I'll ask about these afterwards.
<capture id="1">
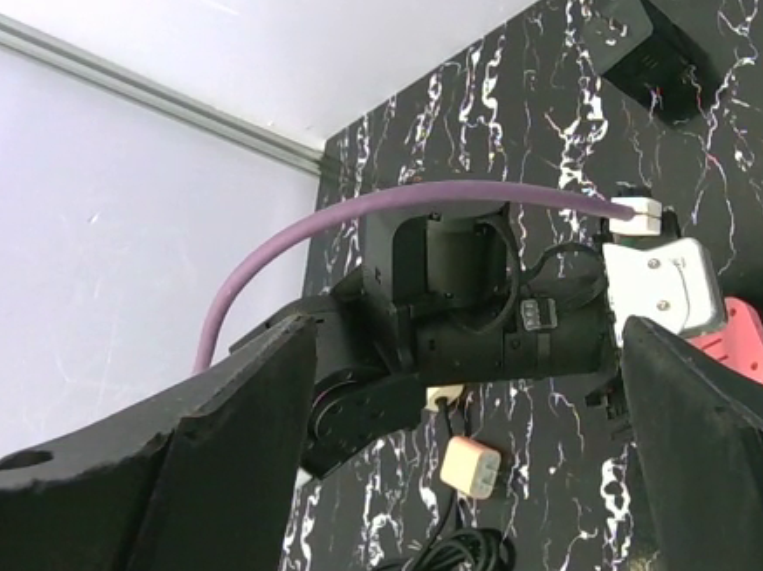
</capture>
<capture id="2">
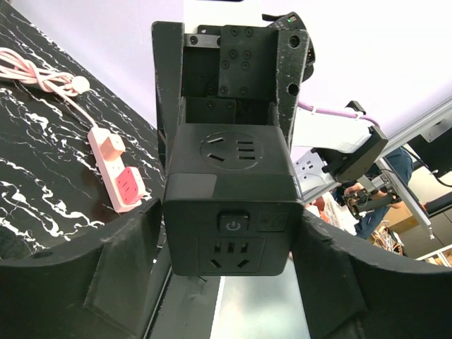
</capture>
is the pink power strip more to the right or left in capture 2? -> Left
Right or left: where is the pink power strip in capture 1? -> Right
